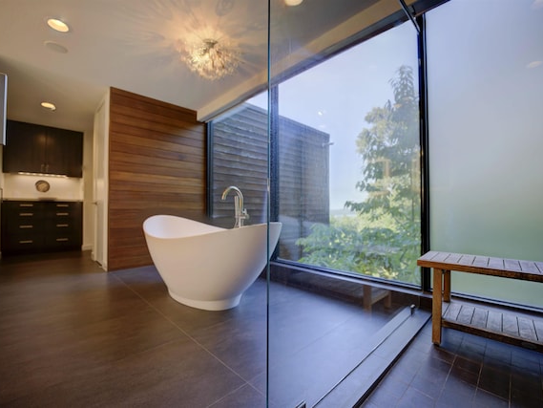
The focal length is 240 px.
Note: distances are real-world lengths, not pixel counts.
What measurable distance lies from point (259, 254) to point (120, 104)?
286 centimetres

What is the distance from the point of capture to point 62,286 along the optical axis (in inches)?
98.1

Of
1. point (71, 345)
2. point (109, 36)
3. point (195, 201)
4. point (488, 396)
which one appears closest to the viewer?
point (488, 396)

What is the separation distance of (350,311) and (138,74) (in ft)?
10.7

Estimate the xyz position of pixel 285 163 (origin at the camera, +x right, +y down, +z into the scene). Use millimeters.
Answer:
(71, -202, 1217)

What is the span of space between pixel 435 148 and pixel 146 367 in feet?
8.07

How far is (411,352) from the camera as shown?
1.36 metres

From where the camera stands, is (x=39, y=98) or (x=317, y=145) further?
(x=39, y=98)

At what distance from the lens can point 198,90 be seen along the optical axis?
10.5ft

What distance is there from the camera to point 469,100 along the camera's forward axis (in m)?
1.81

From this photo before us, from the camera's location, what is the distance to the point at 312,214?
1430 mm

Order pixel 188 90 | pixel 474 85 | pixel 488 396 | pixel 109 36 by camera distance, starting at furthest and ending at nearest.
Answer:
pixel 188 90
pixel 109 36
pixel 474 85
pixel 488 396

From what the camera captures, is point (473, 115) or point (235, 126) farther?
point (235, 126)

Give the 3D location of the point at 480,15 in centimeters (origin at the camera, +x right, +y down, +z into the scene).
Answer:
(149, -134, 174)

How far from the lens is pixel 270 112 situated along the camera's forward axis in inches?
40.6

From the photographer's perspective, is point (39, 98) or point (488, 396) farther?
point (39, 98)

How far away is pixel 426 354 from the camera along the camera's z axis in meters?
1.34

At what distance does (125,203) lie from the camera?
10.4 ft

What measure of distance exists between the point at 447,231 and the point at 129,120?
377cm

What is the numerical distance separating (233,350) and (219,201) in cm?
259

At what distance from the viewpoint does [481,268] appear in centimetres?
127

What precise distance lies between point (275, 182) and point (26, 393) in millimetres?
1431

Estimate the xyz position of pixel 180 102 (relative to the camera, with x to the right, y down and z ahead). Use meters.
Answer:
(-1.35, -1.50, 3.58)
